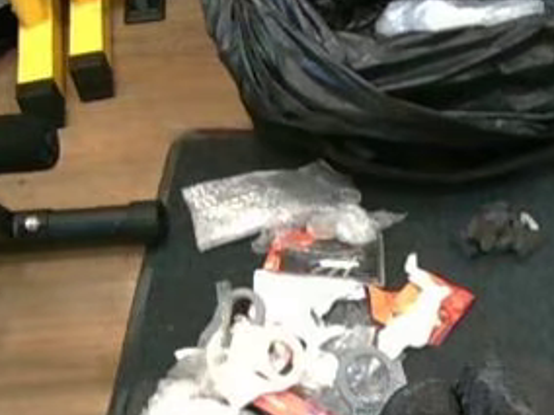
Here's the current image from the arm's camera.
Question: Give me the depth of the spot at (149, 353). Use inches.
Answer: 36.2 inches

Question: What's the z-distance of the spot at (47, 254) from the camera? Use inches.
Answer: 41.3 inches

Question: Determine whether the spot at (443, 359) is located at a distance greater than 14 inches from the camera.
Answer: yes

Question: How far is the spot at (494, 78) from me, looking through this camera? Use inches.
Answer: 35.6 inches

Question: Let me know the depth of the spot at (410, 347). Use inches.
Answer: 33.9 inches

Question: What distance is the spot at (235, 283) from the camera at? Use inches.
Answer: 37.8 inches

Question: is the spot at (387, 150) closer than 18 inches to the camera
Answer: no

